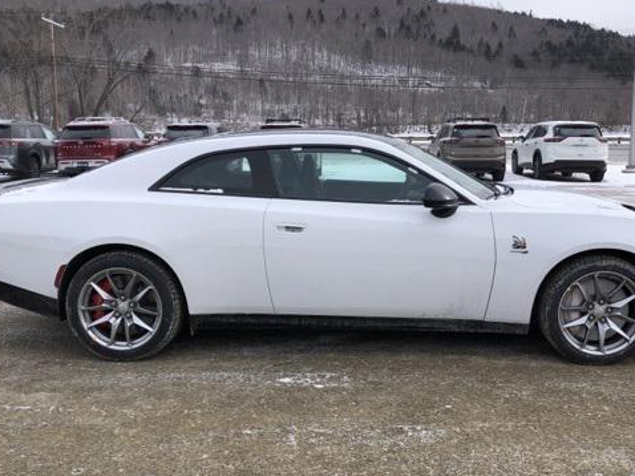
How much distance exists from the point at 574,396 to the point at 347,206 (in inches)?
67.9

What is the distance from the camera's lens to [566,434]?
133 inches

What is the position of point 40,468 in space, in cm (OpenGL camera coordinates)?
(-123, -102, -314)

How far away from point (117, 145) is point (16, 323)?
493 inches

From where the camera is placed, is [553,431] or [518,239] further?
[518,239]

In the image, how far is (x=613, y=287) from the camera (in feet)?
13.9

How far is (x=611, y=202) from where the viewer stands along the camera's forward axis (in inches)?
189

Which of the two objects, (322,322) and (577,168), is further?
(577,168)

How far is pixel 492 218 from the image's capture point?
13.9 ft

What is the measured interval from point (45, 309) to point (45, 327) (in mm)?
850

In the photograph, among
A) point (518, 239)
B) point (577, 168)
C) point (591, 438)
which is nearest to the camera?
point (591, 438)

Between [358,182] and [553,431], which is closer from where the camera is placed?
[553,431]

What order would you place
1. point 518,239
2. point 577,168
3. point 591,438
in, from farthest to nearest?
point 577,168 → point 518,239 → point 591,438

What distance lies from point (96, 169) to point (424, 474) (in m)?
3.02

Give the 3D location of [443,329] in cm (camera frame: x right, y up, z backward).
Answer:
(79, -57, -433)

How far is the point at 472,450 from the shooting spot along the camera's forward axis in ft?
10.6

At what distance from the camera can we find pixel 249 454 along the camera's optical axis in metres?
3.24

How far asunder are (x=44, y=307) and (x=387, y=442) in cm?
249

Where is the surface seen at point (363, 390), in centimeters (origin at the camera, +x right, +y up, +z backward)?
(26, -87, -397)

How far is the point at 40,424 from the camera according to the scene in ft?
11.8

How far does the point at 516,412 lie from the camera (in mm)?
3632

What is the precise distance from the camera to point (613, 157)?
33.4 m

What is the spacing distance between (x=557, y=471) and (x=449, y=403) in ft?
2.69
